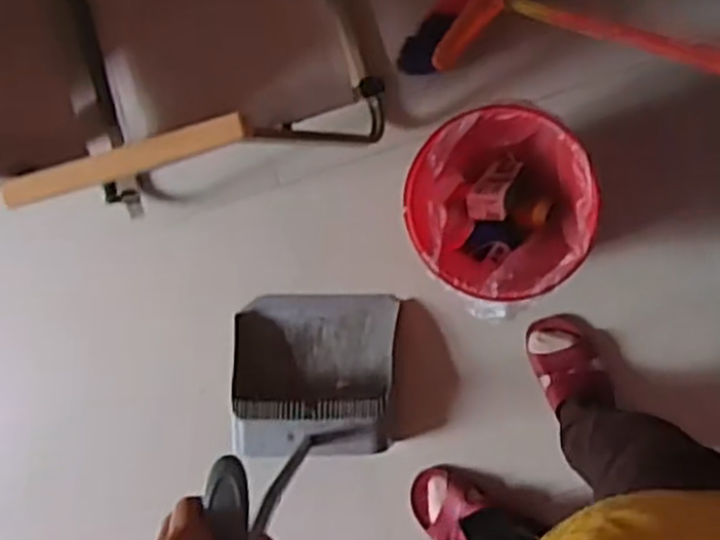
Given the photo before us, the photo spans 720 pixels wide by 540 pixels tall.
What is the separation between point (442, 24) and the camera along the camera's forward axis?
1247mm

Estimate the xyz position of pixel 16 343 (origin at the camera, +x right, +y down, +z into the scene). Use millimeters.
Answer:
(-512, 106, 1369)

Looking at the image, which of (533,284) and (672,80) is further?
(672,80)

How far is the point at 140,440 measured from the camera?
1.68 metres

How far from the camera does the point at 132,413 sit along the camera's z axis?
1626mm

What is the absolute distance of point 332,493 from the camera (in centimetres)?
137.8

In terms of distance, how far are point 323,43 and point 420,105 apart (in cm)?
29.9

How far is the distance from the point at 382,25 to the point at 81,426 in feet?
2.98

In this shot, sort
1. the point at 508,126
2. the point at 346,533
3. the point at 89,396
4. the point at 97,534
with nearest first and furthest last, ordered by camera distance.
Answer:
the point at 508,126 < the point at 346,533 < the point at 89,396 < the point at 97,534

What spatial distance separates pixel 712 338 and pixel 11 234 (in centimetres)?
109.8

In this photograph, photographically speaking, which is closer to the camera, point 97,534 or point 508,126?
point 508,126

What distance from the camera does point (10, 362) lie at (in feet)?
4.58

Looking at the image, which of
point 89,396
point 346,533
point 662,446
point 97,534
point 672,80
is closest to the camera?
point 662,446

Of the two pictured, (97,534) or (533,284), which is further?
(97,534)

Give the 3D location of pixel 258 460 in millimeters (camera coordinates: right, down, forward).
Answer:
(-133, 269, 1229)

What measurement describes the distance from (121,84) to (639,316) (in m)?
0.87

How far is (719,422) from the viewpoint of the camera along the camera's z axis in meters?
1.19

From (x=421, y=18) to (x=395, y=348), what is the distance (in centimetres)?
54.2

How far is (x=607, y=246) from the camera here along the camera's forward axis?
132.8 centimetres

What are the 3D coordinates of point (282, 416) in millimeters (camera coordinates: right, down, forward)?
(-101, 208, 1231)

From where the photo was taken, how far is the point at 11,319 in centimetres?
133.8

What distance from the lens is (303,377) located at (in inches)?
51.70

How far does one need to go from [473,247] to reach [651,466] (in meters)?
0.43
